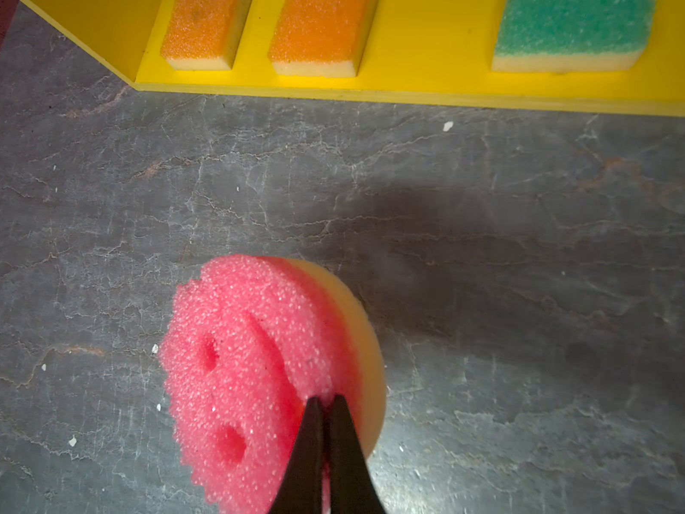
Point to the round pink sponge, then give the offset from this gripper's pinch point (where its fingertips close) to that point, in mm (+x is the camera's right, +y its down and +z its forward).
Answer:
[244,365], offset (-29, -10, 13)

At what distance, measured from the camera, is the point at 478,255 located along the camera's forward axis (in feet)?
0.62

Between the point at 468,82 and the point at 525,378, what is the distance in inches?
6.86

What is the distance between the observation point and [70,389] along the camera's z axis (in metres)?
0.26

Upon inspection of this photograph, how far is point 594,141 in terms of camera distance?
0.18 meters

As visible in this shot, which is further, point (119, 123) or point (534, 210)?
point (119, 123)

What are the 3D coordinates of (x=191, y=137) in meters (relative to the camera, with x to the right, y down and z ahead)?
(-0.146, -0.108, 0.265)

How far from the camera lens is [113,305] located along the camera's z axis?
0.26 meters

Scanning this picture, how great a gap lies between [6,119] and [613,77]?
0.65 meters

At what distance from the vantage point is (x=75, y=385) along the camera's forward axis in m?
0.26

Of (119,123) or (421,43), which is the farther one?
(119,123)

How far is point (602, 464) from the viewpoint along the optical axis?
15.9 centimetres

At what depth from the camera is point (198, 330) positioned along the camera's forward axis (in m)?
0.13

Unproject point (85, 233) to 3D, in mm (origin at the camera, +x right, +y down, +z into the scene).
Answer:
(-271, -23, 283)

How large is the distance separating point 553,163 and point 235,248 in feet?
0.75

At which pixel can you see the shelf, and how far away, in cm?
[427,54], 20.4 cm

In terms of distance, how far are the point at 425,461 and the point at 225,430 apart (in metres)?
0.12

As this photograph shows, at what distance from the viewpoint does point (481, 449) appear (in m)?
0.17
